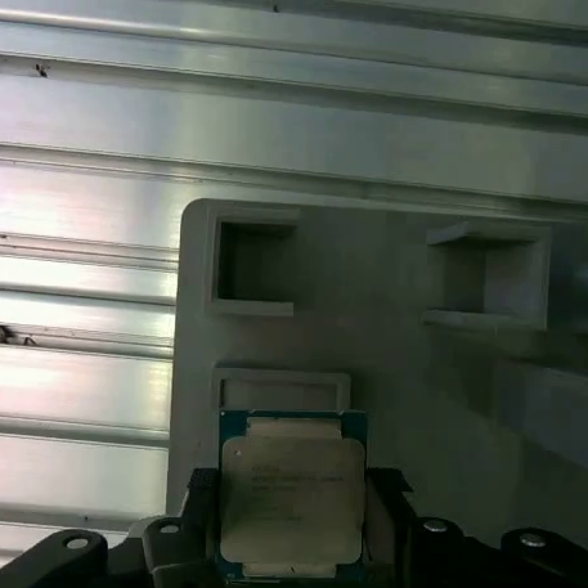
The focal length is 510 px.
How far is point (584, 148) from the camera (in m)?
0.229
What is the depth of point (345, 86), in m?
0.226
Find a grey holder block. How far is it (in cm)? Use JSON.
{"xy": [489, 265], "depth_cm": 21.6}
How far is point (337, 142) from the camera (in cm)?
22.6
